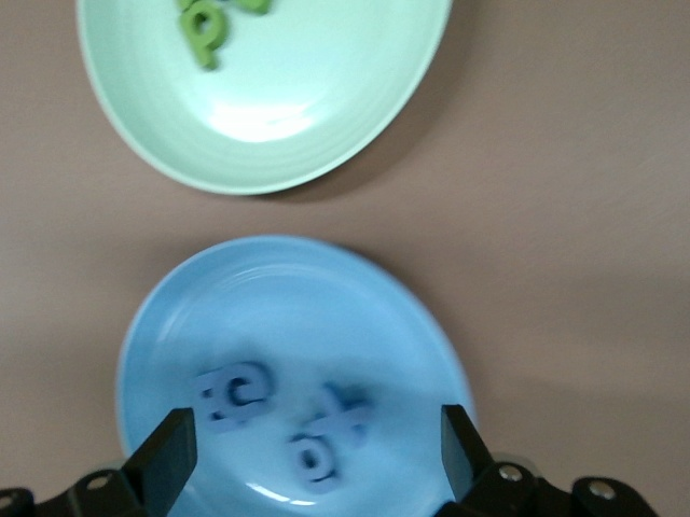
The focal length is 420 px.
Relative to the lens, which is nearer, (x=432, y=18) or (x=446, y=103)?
(x=432, y=18)

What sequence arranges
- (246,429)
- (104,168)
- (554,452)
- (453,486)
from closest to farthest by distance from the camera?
(453,486)
(554,452)
(246,429)
(104,168)

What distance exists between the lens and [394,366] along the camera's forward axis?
0.218m

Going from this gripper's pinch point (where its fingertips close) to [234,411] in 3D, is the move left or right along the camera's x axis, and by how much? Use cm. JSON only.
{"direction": "left", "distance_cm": 5.2}

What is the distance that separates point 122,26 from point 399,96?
0.520 ft

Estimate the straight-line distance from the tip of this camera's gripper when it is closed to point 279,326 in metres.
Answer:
0.075

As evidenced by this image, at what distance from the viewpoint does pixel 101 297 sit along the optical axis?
27.6cm

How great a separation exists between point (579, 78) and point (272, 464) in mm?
258

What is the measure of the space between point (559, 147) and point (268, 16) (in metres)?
0.165

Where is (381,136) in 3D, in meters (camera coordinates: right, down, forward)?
(0.018, -0.066, 0.220)

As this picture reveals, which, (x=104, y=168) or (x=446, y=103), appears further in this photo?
(x=104, y=168)

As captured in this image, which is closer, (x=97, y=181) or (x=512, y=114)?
(x=512, y=114)

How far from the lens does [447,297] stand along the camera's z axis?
215 mm

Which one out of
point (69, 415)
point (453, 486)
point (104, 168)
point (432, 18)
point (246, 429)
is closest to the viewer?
point (453, 486)

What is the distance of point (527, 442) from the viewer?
0.210 m

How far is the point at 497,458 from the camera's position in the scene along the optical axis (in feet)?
0.709

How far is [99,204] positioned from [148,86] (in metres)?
0.094

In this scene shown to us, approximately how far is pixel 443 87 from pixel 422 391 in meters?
0.156

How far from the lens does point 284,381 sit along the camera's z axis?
233mm

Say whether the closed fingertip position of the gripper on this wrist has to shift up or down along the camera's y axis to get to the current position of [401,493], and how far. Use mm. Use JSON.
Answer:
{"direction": "down", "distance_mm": 61}

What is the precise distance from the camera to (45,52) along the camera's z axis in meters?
0.273

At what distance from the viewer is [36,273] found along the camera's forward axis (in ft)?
0.954

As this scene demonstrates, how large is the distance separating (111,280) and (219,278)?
0.101 metres

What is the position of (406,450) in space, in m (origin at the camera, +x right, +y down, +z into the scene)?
(0.031, 0.099, 0.216)

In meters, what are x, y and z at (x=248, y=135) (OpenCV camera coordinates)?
(-0.053, -0.068, 0.225)

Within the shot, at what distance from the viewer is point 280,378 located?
23.3 cm

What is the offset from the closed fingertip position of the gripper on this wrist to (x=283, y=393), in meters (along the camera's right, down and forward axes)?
(-0.025, 0.015, 0.070)
